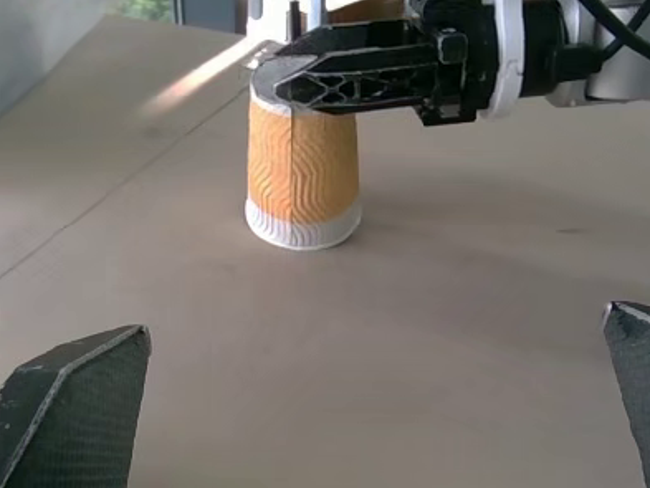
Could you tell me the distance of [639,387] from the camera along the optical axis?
0.091m

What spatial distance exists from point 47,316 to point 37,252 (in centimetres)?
6.4

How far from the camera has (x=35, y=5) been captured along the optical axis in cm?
52.9

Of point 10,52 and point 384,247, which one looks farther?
point 10,52

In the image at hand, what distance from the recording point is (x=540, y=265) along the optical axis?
0.374 m

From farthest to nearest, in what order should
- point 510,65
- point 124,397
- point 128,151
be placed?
point 128,151
point 510,65
point 124,397

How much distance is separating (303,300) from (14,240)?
0.172 meters

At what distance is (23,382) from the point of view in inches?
2.83

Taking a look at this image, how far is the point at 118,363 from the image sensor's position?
3.44 inches

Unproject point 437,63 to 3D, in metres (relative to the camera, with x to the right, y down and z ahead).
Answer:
(0.051, -0.081, 0.306)

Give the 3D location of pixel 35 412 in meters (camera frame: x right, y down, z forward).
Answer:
(-0.030, 0.018, 0.066)

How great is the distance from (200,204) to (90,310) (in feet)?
0.387

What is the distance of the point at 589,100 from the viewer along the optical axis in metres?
0.334

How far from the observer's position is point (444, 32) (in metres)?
0.300

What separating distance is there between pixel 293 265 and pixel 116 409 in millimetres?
273

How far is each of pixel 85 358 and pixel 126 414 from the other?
1.4 centimetres

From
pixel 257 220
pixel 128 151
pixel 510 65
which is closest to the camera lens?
pixel 510 65

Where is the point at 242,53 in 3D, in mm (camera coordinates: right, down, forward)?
(-85, -194, 688)

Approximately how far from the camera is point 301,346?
30.0cm

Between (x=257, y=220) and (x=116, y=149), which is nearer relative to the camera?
(x=257, y=220)

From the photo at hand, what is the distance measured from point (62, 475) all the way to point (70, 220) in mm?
345

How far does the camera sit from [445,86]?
313mm

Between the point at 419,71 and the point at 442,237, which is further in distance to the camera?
the point at 442,237
